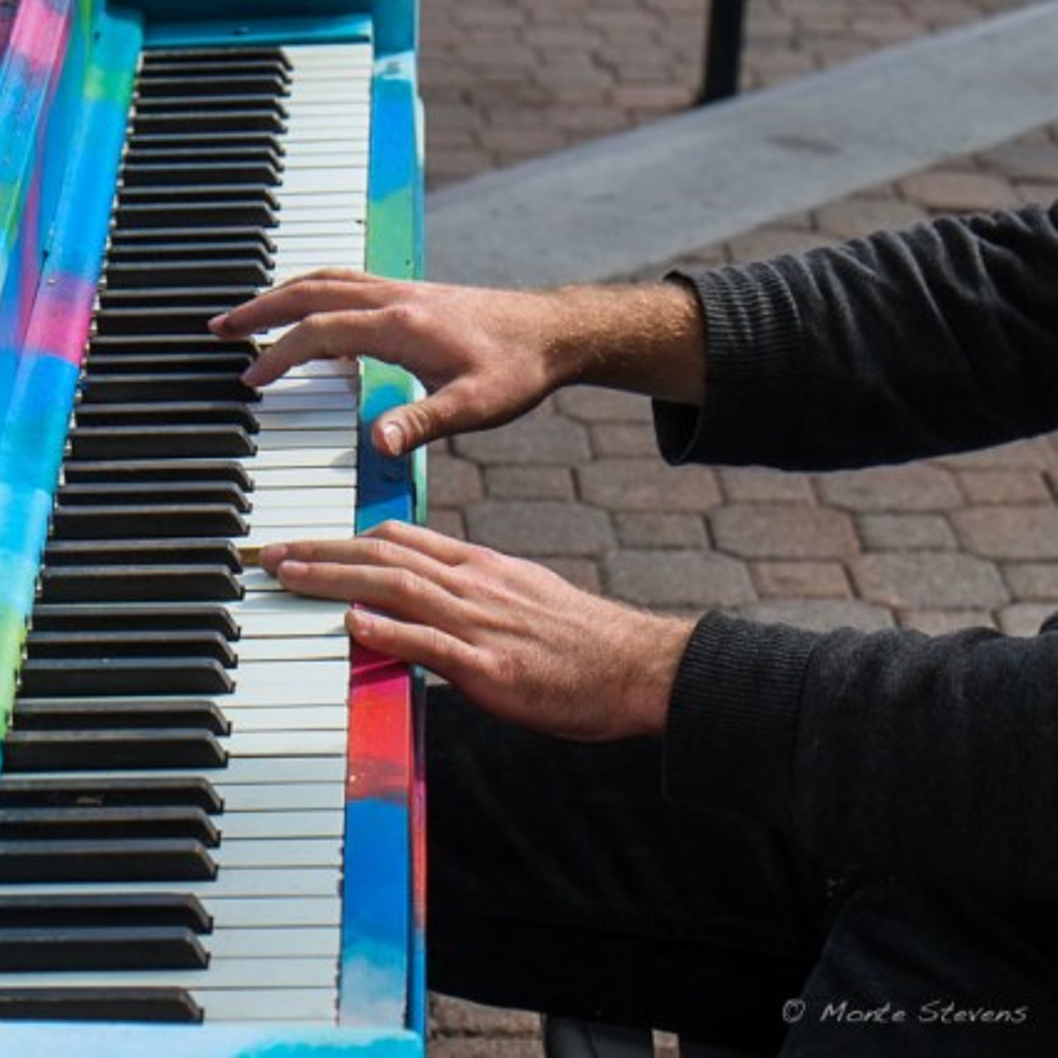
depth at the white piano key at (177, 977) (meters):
1.47
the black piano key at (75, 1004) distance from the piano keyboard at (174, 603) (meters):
0.31
